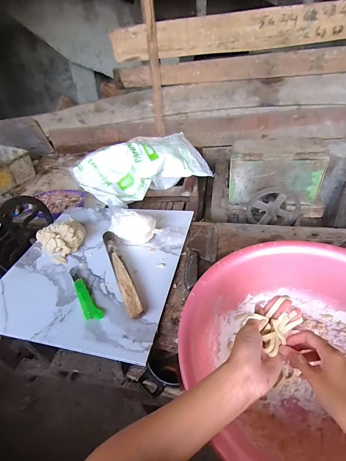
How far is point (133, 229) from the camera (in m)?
0.725
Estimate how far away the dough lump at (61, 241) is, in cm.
78.8
